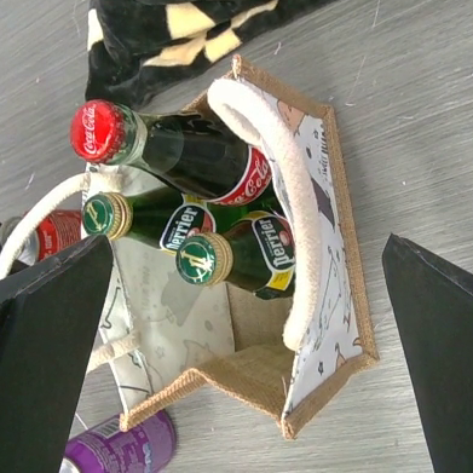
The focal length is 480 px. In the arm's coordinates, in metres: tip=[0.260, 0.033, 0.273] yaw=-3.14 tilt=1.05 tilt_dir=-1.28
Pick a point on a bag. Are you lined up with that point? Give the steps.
Bag: pixel (257, 370)
Where the gripper would land, going straight down: (392, 243)
Offset right in the image: about -0.068 m
Offset up in the image: about -0.082 m
Image right, in the arm's axes = (cos(yaw), sin(yaw)) = (cos(-3.14), sin(-3.14)) = (-1.000, -0.002)
Image up, in the arm's axes = (-sin(yaw), cos(yaw)) = (0.002, -1.000)
Move = offset right * image right + offset up * image up = -0.068 * (-1.000, -0.002) + (-0.082) * (0.002, -1.000) = (0.068, 0.082) m
New position = tip + move = (0.260, 0.033) + (0.068, 0.082) = (0.328, 0.115) m
Length of the move = sqrt(0.068^2 + 0.082^2) = 0.107 m
Lined up (within 0.02 m)? 0.107 >= 0.02, so no
